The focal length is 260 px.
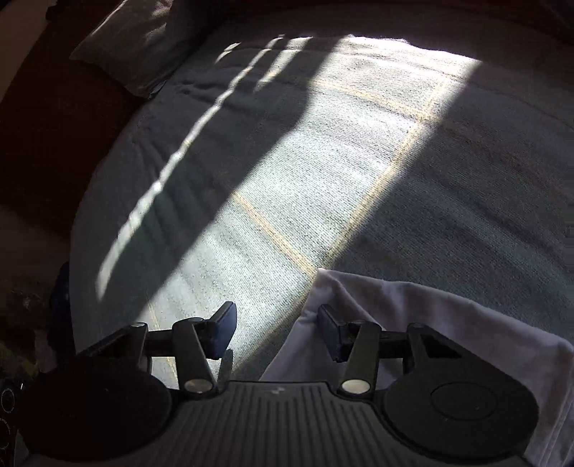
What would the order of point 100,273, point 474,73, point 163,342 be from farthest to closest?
point 100,273, point 474,73, point 163,342

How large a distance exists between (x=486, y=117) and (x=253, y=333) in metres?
0.24

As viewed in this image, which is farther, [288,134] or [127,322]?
[127,322]

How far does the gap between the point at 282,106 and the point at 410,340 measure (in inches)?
10.53

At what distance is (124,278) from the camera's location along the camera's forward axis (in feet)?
1.15

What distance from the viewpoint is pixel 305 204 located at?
20.6cm

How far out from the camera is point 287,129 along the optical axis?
0.816 feet

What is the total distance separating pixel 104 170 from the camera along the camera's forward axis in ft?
2.25

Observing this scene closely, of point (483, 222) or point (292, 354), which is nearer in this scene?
point (483, 222)

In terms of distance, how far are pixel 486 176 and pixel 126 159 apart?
673 millimetres

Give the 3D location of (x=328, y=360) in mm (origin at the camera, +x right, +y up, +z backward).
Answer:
(29, -64, -140)

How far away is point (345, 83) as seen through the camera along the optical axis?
22.4 cm

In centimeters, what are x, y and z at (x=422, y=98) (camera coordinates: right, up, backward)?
(11.9, 12.1, -17.1)

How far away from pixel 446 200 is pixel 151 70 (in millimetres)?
853

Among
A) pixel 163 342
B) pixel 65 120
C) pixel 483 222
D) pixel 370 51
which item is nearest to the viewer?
pixel 163 342

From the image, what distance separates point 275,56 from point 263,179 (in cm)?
22.8

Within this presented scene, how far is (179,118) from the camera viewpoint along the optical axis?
0.43 meters

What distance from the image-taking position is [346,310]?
0.510 feet

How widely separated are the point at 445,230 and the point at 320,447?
0.14m

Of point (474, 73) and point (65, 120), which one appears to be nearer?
point (474, 73)

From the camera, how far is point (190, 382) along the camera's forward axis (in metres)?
0.06

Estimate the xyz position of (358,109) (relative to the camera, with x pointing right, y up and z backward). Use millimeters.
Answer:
(71, 120, -206)

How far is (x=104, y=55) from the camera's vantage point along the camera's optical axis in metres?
0.53
